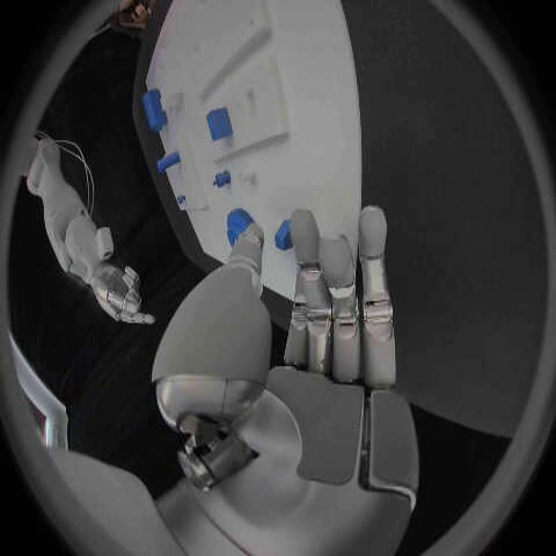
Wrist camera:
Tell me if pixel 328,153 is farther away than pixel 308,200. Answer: no
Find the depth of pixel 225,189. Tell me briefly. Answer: Pixel 225,189 appears at a camera distance of 202 millimeters.
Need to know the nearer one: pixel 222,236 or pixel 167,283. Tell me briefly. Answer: Depth-wise, of pixel 222,236 and pixel 167,283, the nearer is pixel 222,236.
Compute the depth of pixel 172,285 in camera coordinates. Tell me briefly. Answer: In camera coordinates, pixel 172,285 has a depth of 1027 millimeters.
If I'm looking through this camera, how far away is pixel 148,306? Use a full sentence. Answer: The distance between the camera and pixel 148,306 comes out to 945 millimeters.
